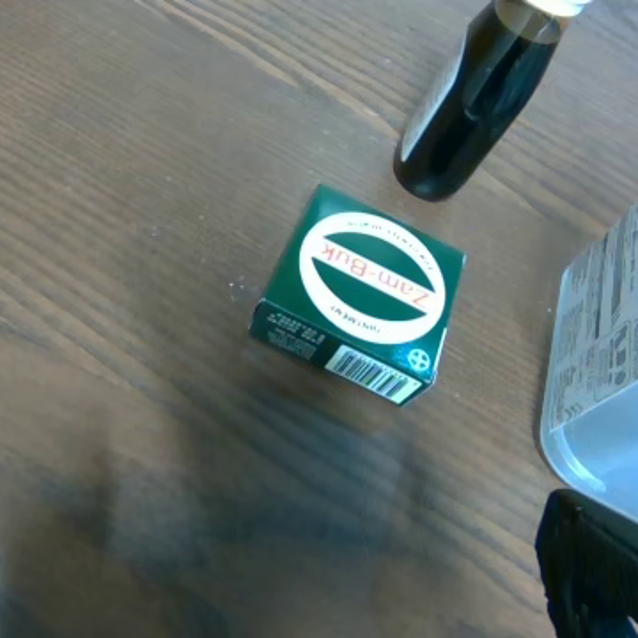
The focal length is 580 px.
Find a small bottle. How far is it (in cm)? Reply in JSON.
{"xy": [486, 82], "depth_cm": 21.6}
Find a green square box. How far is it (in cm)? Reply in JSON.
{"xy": [357, 302], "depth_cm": 20.0}
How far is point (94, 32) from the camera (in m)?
0.27
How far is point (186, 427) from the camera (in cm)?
19.2
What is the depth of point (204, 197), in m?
0.24
